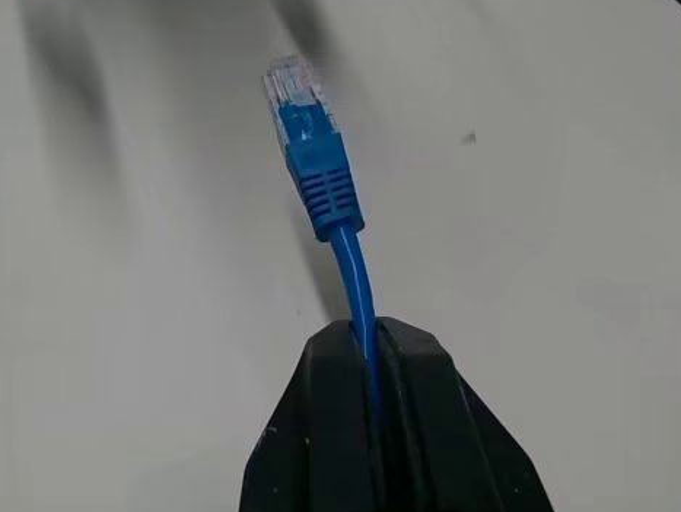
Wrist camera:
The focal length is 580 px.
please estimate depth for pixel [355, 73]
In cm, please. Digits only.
20
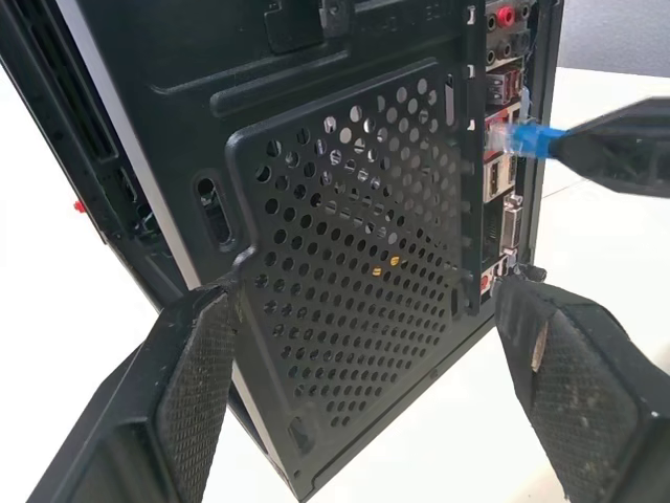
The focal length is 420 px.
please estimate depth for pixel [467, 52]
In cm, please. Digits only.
15
